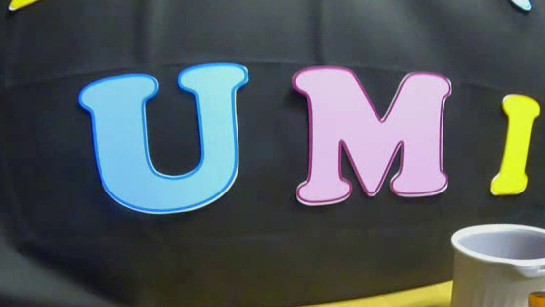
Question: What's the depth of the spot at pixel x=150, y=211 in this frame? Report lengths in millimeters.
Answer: I'd estimate 611 millimeters.

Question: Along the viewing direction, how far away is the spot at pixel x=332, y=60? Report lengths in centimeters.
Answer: Around 61.9 centimeters.

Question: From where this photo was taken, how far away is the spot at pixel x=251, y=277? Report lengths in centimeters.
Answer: 65.8 centimeters.

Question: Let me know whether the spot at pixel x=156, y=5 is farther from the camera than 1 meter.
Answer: no

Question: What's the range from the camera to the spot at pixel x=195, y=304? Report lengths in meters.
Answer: 0.658 meters.

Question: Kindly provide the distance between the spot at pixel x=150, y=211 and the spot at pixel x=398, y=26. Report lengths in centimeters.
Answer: About 70.7 centimeters, straight-line.

